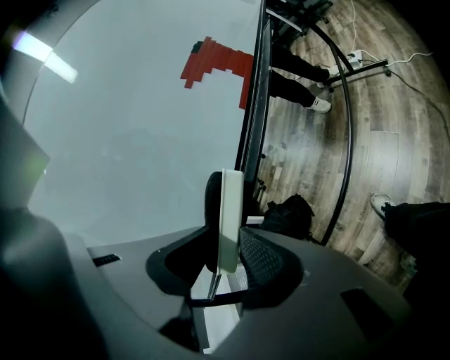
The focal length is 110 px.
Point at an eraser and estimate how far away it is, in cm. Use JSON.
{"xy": [227, 218], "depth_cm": 9.6}
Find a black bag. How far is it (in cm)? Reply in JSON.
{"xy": [288, 215], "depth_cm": 59.3}
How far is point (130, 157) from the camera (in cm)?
10.8
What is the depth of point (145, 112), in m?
0.101
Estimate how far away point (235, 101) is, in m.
0.122
